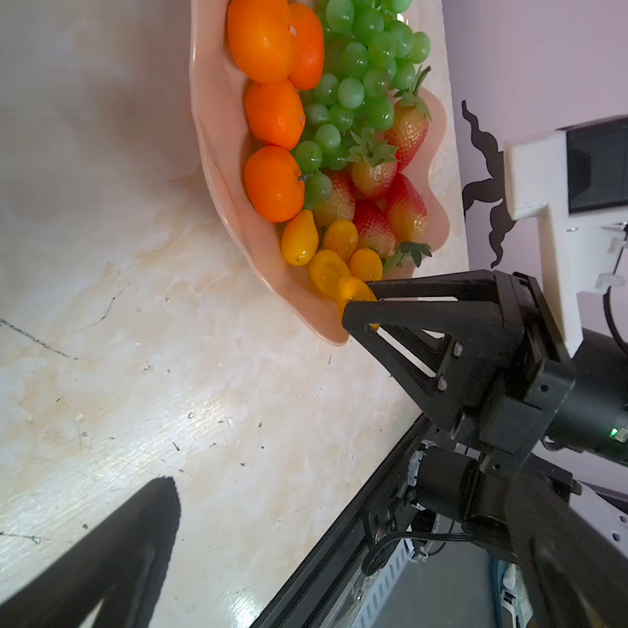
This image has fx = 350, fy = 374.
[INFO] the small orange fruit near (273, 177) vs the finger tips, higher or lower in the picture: Higher.
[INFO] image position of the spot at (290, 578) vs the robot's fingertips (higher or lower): Lower.
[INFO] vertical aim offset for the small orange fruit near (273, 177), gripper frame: Up 5.5 cm.
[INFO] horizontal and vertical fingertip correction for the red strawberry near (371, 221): Right 2.7 cm, up 1.5 cm.
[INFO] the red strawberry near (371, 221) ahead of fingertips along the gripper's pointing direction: 21.5 cm.
